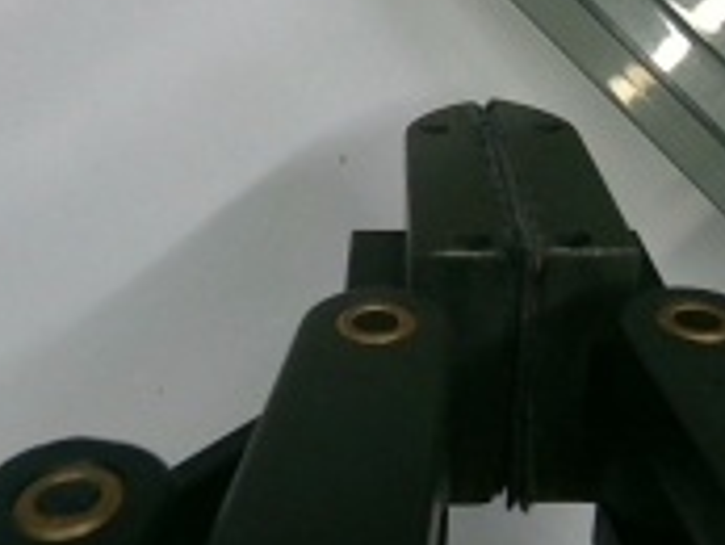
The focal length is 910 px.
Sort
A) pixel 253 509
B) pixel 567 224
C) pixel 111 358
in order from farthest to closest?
pixel 111 358 > pixel 567 224 > pixel 253 509

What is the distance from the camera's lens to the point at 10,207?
11.5 cm

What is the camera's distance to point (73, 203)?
11.6 cm

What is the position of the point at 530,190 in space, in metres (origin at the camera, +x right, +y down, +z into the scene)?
(0.017, -0.008, 0.090)

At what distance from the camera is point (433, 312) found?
3.10 inches

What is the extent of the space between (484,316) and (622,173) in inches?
1.92

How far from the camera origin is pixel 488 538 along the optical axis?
112mm

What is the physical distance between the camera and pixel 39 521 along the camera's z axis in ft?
0.202

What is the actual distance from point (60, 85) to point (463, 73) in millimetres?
53

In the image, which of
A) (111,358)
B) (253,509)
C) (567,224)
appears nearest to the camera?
(253,509)

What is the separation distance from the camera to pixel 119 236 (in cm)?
11.5

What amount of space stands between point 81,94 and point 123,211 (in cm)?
1.7

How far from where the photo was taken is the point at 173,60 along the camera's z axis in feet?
0.392

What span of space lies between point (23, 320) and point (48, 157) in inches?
0.81

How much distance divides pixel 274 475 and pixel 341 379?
0.038 ft

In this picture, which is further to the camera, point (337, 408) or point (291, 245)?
point (291, 245)

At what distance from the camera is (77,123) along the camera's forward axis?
0.117 m

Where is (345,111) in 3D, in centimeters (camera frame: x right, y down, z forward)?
(-0.2, -2.1, 12.0)

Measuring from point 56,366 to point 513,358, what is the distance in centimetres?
5.8

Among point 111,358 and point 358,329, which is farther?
point 111,358

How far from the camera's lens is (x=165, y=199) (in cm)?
11.7

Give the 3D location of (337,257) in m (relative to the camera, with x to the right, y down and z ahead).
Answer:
(-0.003, -0.002, 0.117)

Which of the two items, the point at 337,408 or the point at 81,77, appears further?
the point at 81,77
